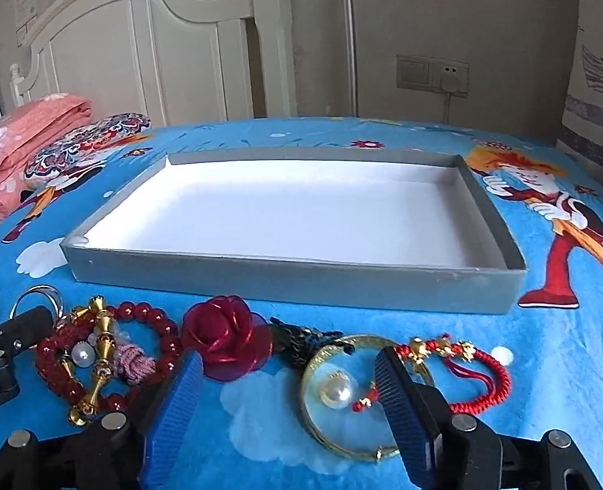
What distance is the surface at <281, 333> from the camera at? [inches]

6.2

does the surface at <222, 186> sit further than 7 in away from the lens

yes

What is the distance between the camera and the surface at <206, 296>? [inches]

7.7

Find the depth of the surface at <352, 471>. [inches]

4.3

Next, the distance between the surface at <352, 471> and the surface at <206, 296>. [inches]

5.1

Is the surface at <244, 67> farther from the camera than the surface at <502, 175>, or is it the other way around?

surface at <244, 67>

